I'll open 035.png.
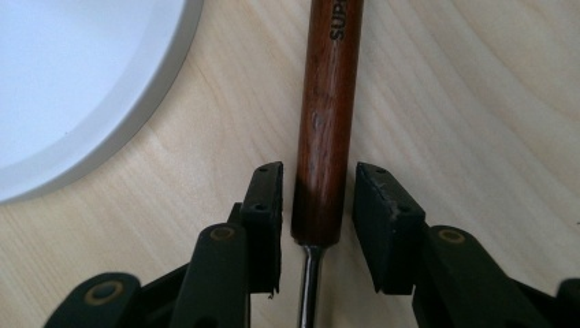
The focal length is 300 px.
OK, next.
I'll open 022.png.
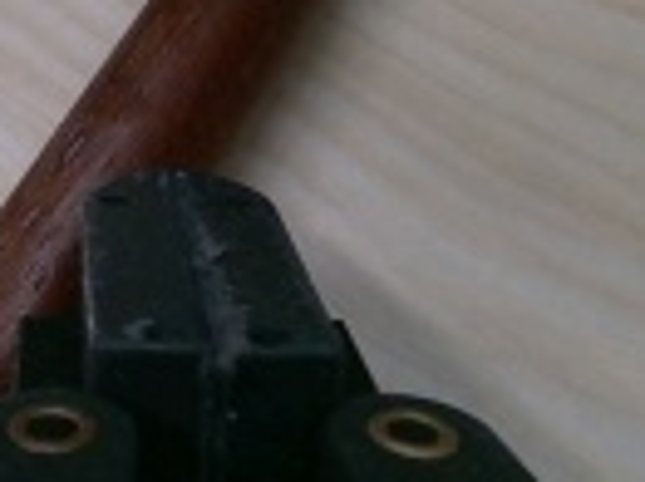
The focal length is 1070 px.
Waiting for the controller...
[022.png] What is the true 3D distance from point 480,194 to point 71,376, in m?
0.064
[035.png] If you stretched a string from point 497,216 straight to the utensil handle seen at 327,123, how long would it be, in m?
0.080
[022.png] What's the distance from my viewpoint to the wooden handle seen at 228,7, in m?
0.115
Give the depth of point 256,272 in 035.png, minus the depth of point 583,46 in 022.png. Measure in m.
-0.068
